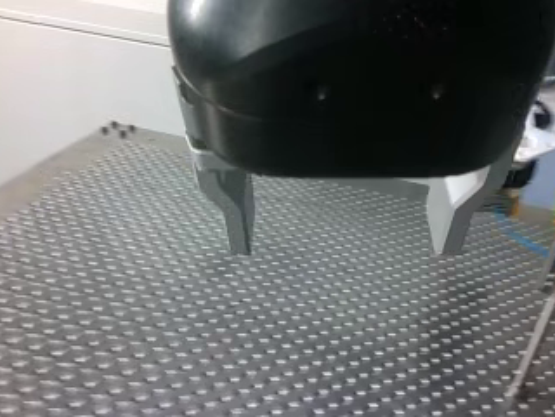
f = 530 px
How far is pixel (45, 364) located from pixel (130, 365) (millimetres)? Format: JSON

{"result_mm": 65}

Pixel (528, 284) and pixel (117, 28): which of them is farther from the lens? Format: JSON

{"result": "pixel (117, 28)"}

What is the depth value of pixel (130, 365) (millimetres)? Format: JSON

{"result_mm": 426}

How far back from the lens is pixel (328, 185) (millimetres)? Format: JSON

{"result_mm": 754}

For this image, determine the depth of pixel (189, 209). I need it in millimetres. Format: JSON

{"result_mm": 654}

